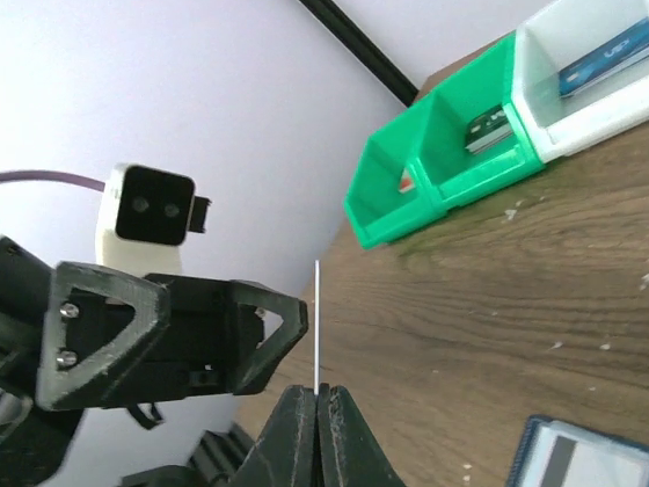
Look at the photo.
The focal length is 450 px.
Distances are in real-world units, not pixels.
point-to-point distance pixel (198, 73)–pixel (30, 361)	22.6 inches
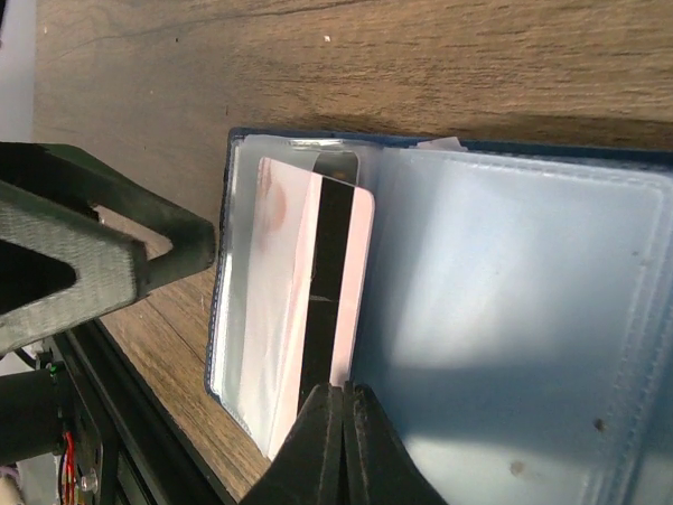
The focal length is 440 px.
point-to-point distance pixel (281, 54)–pixel (504, 441)	5.0 inches
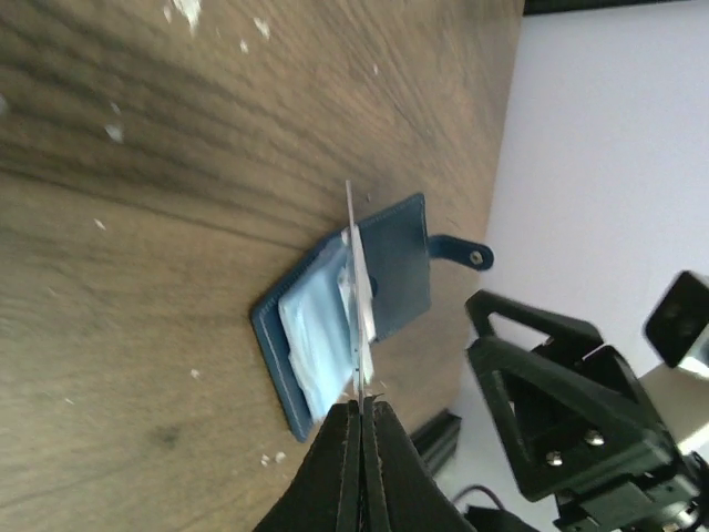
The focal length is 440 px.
point-to-point distance pixel (556, 28)–pixel (230, 388)	32.2 inches
